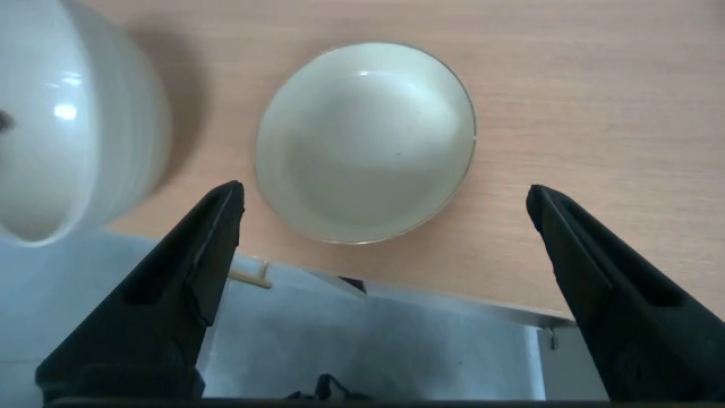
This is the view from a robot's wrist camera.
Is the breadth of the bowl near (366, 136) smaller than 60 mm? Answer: no
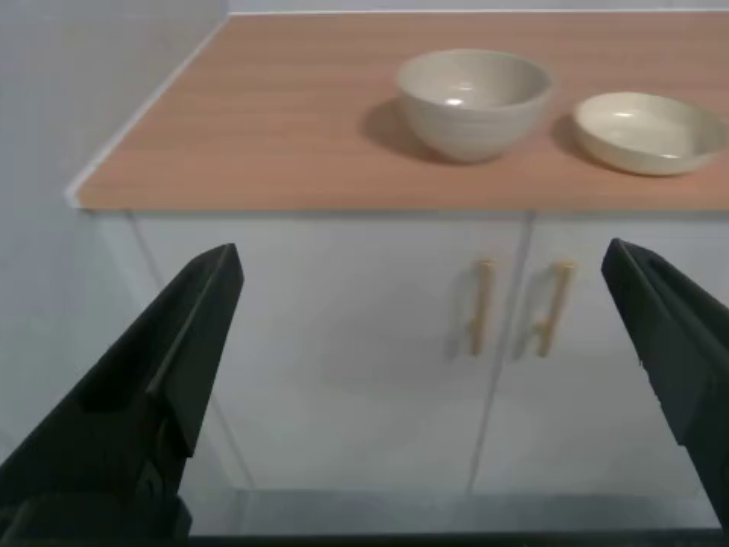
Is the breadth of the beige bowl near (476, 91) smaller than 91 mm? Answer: no
